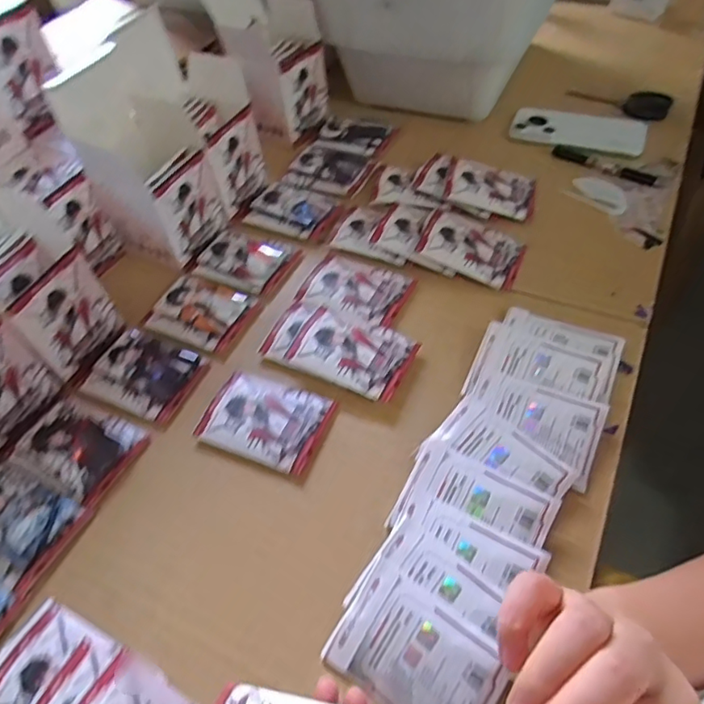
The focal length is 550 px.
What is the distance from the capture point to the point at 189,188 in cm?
55.9

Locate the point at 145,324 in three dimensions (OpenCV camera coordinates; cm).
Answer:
(-20.7, -2.7, 55.0)

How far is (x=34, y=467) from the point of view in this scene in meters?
0.453

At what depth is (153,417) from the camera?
481mm

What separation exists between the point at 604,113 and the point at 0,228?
0.741 metres

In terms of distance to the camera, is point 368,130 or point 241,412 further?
point 368,130

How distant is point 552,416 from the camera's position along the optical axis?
437mm

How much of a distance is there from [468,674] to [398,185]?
50.2cm

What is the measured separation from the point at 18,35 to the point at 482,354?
55.3cm

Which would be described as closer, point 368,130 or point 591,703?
point 591,703

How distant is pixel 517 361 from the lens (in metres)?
0.469

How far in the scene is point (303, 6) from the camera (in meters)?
0.679

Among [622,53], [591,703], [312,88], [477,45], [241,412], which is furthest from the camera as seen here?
[622,53]

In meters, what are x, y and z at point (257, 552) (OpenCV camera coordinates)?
(-0.071, 0.151, 0.411)

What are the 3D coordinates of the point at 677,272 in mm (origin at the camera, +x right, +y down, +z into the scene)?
(721, -176, 1213)

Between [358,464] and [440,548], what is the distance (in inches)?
3.94

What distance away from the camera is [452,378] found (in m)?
0.488

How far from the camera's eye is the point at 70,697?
0.336 m

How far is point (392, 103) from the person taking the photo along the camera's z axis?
0.766 m

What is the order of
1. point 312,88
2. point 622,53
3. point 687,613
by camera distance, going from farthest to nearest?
1. point 622,53
2. point 312,88
3. point 687,613

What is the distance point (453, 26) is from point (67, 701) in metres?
0.715

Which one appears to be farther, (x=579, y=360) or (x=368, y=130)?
(x=368, y=130)
